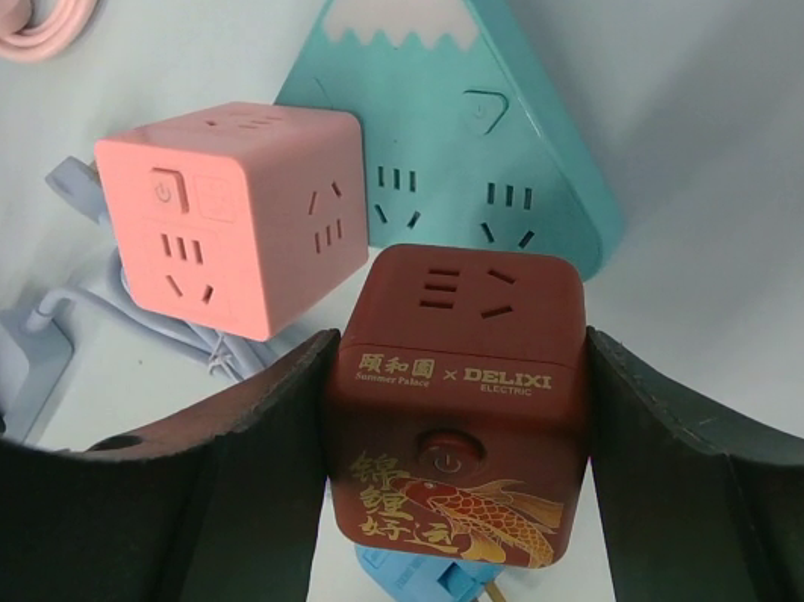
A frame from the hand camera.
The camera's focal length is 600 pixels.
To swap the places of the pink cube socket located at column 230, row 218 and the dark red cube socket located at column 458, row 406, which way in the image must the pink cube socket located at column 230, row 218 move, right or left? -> right
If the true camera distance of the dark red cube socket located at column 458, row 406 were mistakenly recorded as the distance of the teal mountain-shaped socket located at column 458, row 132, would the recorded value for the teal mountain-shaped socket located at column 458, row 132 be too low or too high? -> too low
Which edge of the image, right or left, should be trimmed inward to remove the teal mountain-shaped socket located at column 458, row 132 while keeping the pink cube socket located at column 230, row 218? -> right
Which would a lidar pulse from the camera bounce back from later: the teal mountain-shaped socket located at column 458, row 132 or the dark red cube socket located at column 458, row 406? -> the teal mountain-shaped socket
